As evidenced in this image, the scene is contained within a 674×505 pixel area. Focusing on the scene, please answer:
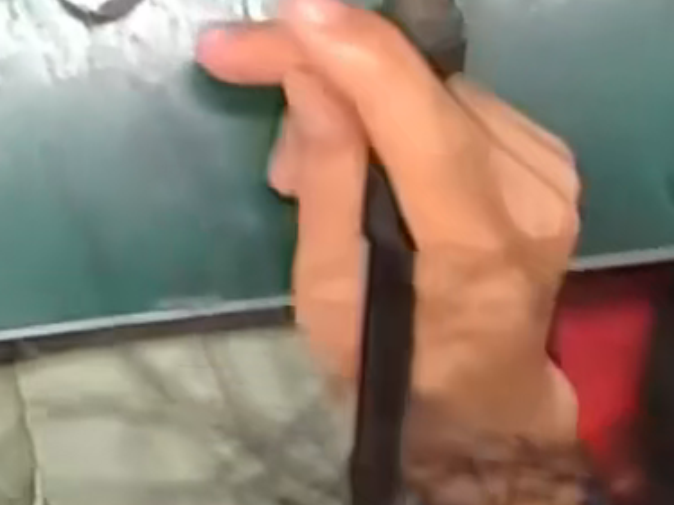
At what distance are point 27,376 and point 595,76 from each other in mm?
267

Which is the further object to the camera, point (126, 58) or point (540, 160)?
point (126, 58)

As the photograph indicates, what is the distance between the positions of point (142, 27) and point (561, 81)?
12.6cm

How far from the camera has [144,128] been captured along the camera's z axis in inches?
14.40

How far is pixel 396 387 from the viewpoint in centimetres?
30.8

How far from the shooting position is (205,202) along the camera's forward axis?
0.37 m

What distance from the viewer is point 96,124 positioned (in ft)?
1.19

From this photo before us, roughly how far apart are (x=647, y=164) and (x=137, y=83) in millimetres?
153

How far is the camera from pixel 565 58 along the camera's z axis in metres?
0.39

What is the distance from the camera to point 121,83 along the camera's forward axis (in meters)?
0.36

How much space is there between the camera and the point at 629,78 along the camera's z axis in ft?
1.29

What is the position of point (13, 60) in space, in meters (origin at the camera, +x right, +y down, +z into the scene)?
(-0.090, -0.053, 0.359)

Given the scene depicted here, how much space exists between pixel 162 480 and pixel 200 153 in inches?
8.09

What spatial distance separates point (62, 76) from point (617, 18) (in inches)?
6.46

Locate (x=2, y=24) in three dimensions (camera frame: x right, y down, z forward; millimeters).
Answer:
(-93, -63, 358)

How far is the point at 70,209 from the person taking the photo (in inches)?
14.26

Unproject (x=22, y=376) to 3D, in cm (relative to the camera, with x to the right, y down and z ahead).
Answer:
(-13.1, 5.2, 53.0)

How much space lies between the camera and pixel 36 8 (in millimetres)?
358

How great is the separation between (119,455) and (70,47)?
0.744 feet
